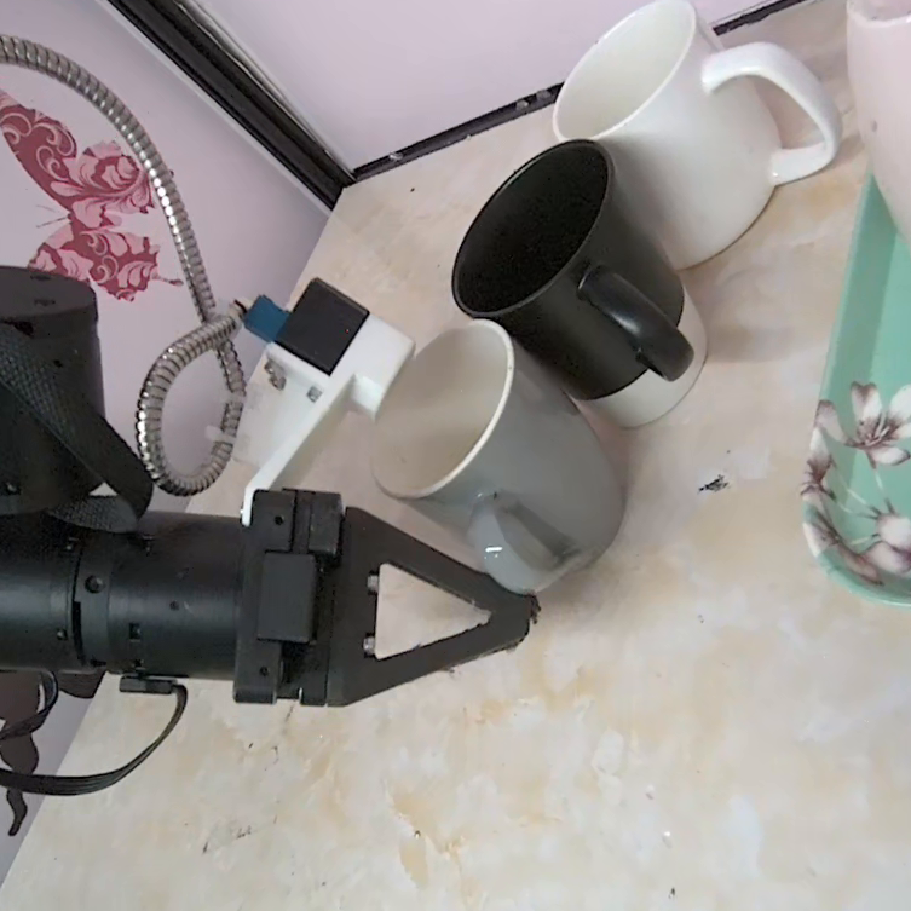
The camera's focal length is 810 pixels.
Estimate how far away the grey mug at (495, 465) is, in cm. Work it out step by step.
Actual size ~ 7.1 cm
Opposite edges: (441, 523), (564, 393)
Size in pixels = sqrt((564 - 441)**2 + (523 - 393)**2) = 179 px
Depth = focal length * actual size / size in pixels = 810 * 7.1 / 179 = 32.1 cm
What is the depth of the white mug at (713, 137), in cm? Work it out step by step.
Actual size ~ 11.0 cm
Opposite edges: (615, 26), (767, 198)
Size in pixels = sqrt((767 - 615)**2 + (198 - 26)**2) = 230 px
Depth = focal length * actual size / size in pixels = 810 * 11.0 / 230 = 38.7 cm
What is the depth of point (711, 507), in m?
0.36
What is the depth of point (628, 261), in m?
0.34
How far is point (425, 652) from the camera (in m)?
0.30
